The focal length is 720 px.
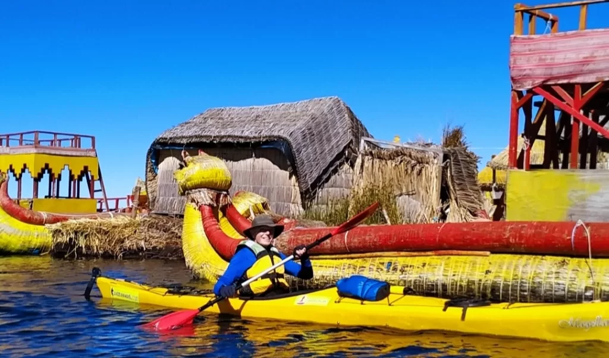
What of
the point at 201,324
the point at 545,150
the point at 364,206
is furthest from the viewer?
the point at 364,206

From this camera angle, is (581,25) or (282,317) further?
(581,25)

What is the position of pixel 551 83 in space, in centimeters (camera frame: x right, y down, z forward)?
(355, -137, 1033)

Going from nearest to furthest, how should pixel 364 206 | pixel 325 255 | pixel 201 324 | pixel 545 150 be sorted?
pixel 201 324, pixel 325 255, pixel 545 150, pixel 364 206

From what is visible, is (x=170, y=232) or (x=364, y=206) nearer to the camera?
(x=364, y=206)

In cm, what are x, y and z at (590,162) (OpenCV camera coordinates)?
(511, -30, 1285)

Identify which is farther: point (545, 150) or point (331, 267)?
point (545, 150)

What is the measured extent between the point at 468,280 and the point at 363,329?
1.52 meters

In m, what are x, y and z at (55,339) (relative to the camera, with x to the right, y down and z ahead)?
(-2.73, 1.75, 7.87)

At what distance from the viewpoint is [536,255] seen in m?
8.02

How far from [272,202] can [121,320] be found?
9575 millimetres

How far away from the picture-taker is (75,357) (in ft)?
22.9

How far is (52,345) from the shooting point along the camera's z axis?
24.8 ft

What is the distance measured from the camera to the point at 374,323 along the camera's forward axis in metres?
7.53

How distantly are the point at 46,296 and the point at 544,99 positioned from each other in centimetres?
821

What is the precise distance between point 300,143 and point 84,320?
30.6 ft

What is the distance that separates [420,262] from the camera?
29.0 feet

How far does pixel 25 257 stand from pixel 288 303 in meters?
12.0

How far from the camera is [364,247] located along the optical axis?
9391 millimetres

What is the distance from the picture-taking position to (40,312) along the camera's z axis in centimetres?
961

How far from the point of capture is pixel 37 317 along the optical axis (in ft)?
30.4

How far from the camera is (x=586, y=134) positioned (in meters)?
12.4

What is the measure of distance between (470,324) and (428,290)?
1677 mm
